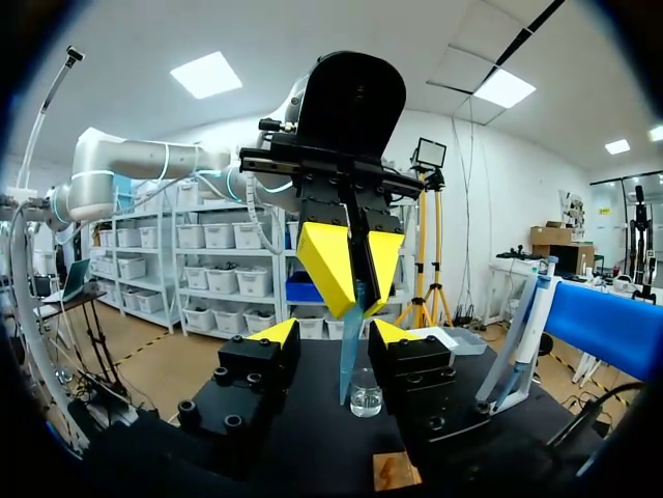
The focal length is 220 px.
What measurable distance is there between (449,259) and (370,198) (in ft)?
8.223

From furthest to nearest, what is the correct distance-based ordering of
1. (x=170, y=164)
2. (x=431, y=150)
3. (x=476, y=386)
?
(x=431, y=150), (x=170, y=164), (x=476, y=386)

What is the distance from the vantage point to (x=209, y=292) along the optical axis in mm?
1825

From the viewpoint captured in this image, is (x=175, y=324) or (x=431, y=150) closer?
(x=431, y=150)

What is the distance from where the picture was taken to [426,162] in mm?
1540

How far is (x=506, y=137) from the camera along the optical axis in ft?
7.331

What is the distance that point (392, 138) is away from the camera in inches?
89.15

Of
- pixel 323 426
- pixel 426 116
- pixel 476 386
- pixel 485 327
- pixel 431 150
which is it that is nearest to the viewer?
pixel 323 426

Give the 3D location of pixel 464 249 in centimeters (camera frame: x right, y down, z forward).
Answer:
(152.3, 8.7, 226.9)

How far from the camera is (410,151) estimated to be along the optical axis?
2.264 metres

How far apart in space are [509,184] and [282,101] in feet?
10.307

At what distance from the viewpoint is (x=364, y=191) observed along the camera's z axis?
131mm

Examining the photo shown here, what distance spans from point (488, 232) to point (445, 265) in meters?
0.762

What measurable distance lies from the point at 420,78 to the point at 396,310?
2402 millimetres

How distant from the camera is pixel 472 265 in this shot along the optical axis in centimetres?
227.2

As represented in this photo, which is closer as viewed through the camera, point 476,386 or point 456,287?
point 476,386

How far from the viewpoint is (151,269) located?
2306 mm

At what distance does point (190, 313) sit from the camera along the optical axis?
1.764m

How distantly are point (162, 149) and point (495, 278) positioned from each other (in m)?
3.140

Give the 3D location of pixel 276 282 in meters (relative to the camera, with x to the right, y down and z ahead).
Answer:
(-0.504, 0.341, 1.777)

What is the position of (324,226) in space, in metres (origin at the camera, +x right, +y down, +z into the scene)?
(-0.005, -0.007, 0.102)

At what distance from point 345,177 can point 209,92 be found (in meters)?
2.518

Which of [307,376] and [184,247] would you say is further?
[184,247]
